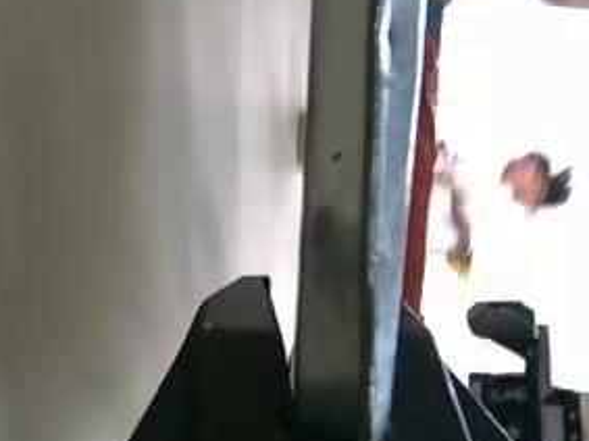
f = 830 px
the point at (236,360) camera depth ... 3 inches
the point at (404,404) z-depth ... 3 inches
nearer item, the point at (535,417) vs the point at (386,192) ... the point at (386,192)
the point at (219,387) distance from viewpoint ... 3 inches
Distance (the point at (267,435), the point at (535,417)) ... 14 inches
